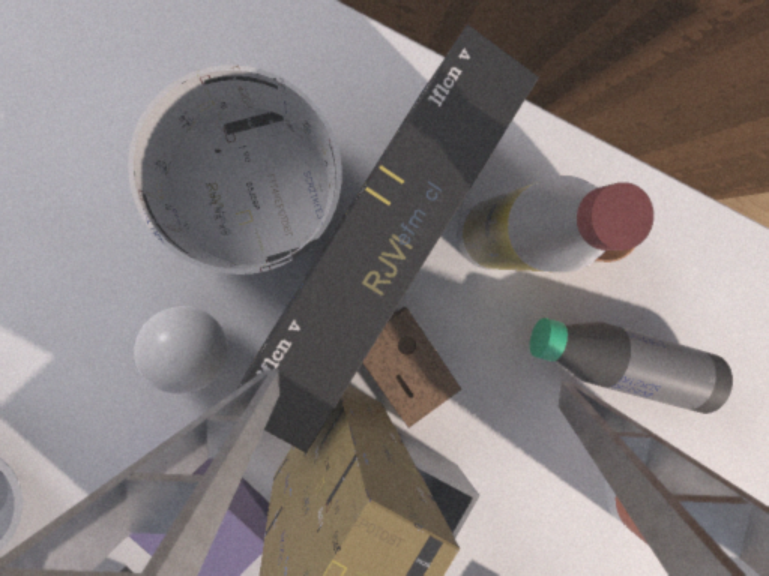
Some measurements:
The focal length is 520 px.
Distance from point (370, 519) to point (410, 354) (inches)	7.7
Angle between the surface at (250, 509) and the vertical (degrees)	0
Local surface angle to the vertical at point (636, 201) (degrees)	90
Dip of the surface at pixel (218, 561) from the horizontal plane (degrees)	0
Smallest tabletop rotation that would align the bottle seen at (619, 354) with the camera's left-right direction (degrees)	16
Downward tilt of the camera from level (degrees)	81
